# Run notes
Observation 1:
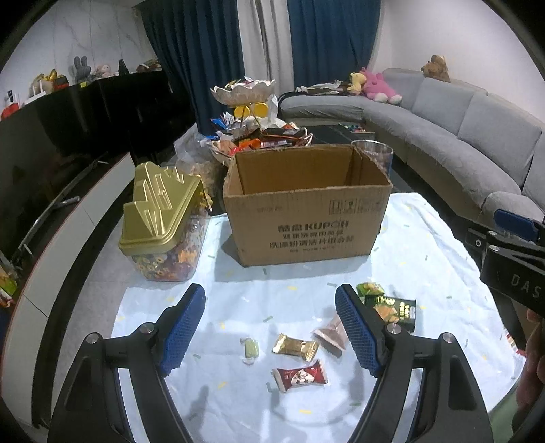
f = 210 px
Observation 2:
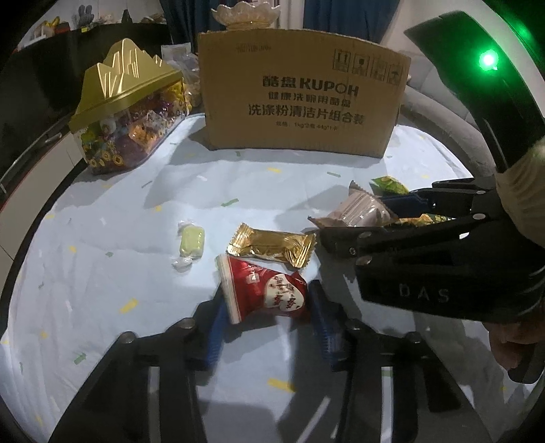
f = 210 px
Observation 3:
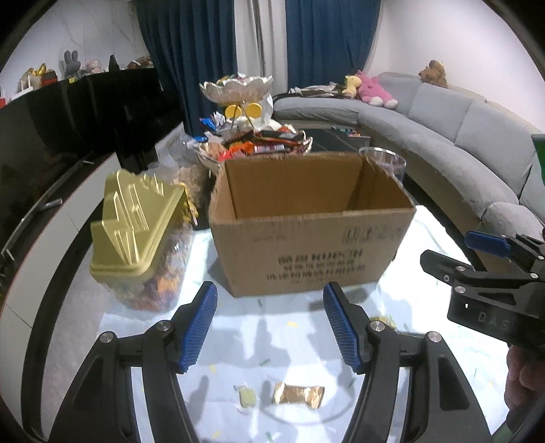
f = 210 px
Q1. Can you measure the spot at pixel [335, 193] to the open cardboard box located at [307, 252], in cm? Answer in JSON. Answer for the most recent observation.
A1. {"value_cm": 16.4}

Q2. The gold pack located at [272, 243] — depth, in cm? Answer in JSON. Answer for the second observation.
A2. {"value_cm": 14.4}

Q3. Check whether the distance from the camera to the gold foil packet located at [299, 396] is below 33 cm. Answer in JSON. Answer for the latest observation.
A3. {"value": true}

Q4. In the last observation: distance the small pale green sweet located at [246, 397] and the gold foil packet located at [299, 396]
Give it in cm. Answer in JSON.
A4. {"value_cm": 6.1}

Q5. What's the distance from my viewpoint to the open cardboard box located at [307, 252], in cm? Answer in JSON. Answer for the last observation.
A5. {"value_cm": 22.9}

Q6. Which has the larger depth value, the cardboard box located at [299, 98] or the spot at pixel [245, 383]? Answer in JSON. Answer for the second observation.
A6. {"value": "cardboard box located at [299, 98]"}

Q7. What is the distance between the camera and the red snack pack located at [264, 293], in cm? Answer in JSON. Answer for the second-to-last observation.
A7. {"value_cm": 10.0}

